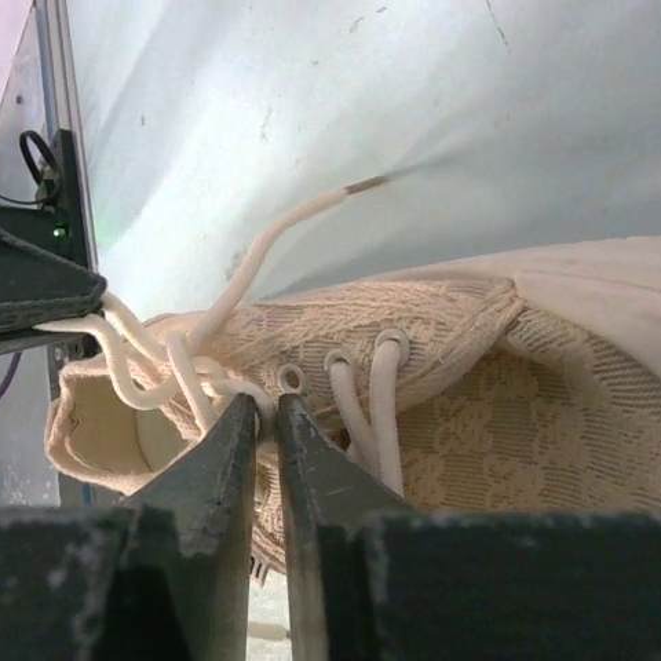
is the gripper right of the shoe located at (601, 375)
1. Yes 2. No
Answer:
2.
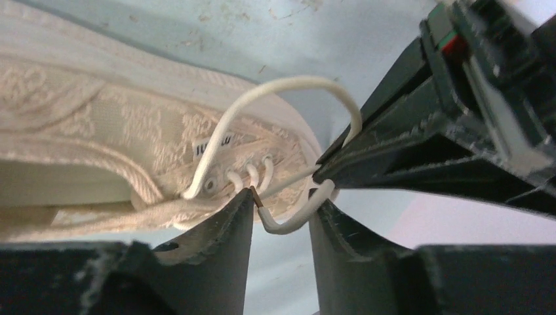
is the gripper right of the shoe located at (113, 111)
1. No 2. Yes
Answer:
2.
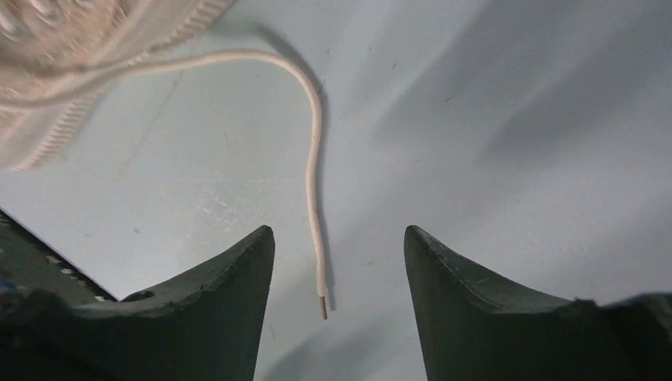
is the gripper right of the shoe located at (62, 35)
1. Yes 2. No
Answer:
1.
